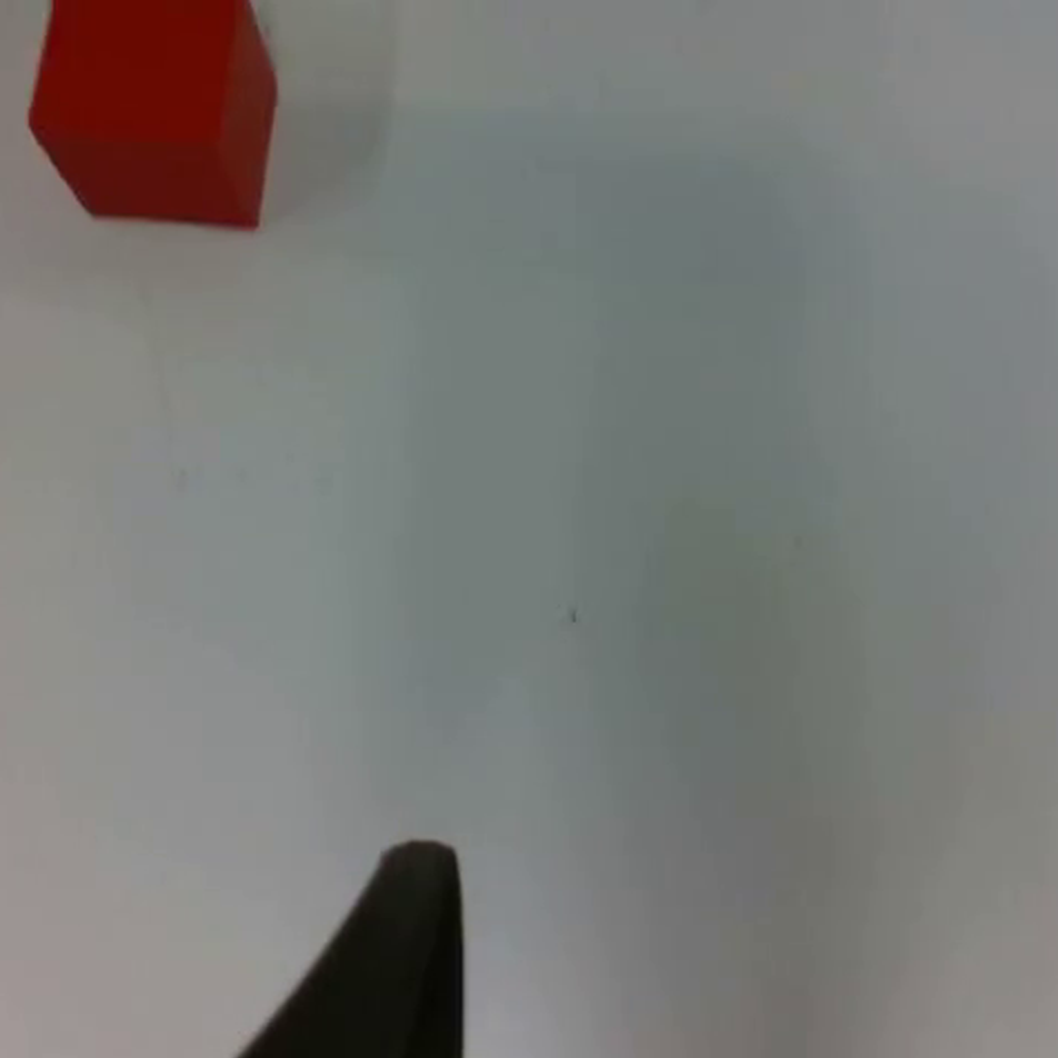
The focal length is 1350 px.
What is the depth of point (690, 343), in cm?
37.8
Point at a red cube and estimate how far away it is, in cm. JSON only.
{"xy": [154, 98], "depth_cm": 34.2}
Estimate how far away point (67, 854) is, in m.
0.35
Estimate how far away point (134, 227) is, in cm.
39.0
